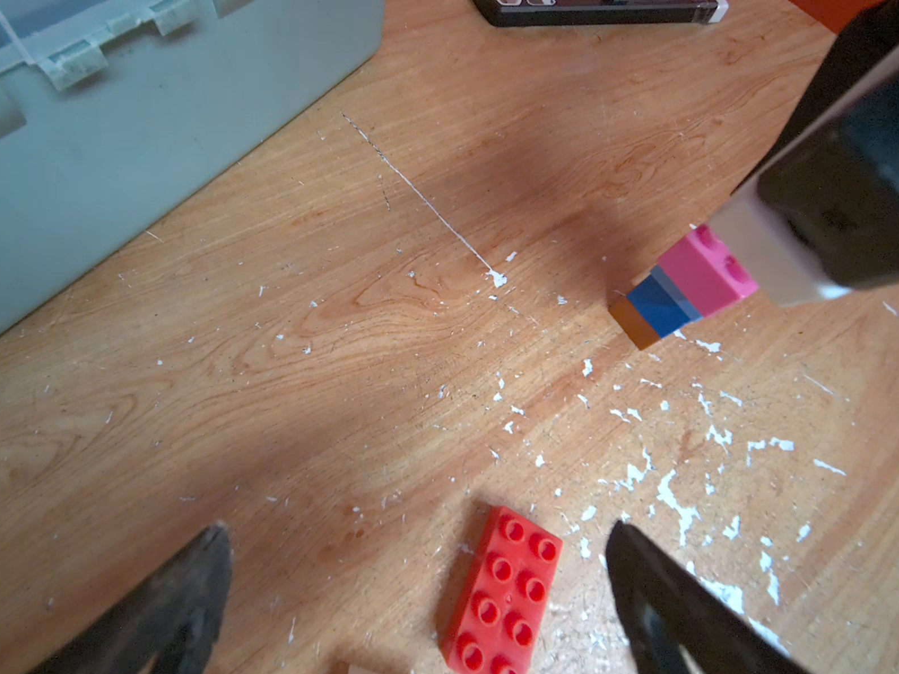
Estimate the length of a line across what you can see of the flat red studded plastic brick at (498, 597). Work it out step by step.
True span ≈ 3.6 cm
Edge pixels: (465, 584), (544, 615)
Apparent span = √((544 − 465)² + (615 − 584)²) = 85 px
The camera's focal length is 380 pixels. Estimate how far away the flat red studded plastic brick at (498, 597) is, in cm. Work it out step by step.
Depth = focal length × true span / apparent span = 380 × 3.6 / 85 = 16.1 cm
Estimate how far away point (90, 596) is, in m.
0.166
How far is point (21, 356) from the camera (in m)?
0.202
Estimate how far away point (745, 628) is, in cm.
6.3
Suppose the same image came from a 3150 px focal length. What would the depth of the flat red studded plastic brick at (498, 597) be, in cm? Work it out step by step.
Depth = focal length × true span / apparent span = 3150 × 3.6 / 85 = 133.4 cm
